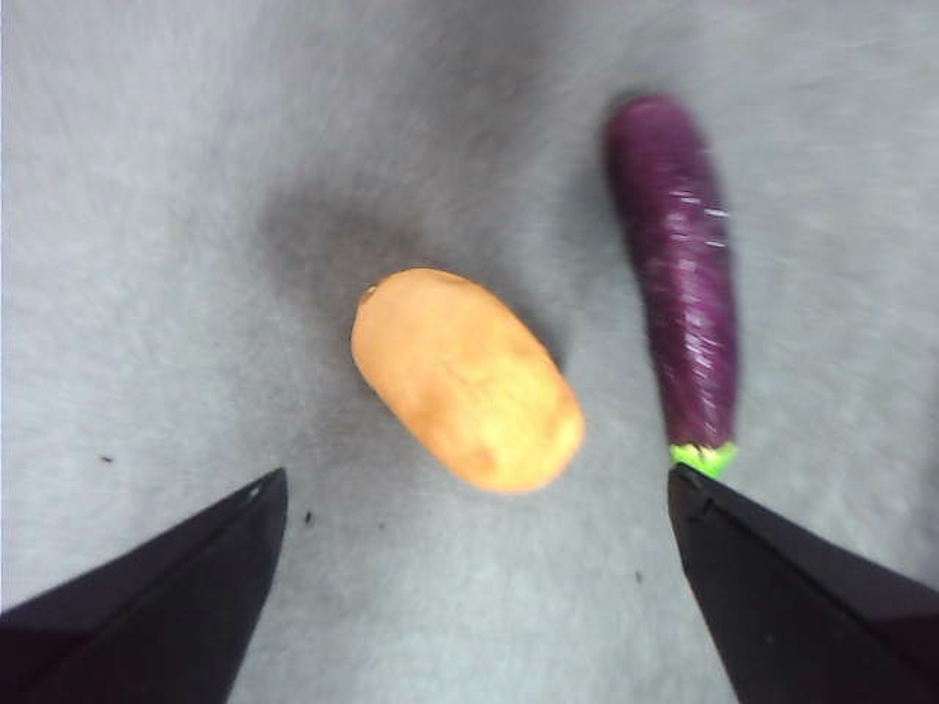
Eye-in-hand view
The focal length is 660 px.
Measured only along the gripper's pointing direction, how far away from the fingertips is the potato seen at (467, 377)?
approx. 3.4 in
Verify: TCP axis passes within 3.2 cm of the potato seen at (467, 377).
yes
